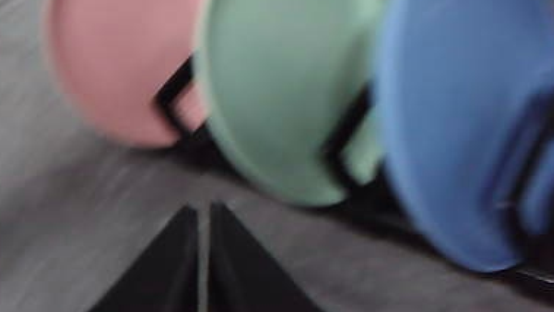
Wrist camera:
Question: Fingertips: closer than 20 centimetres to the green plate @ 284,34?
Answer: no

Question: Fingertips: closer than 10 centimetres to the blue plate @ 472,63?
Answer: no

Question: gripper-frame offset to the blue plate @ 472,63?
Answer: right by 17.2 centimetres, down by 7.7 centimetres and forward by 28.6 centimetres

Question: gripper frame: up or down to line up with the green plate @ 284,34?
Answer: down

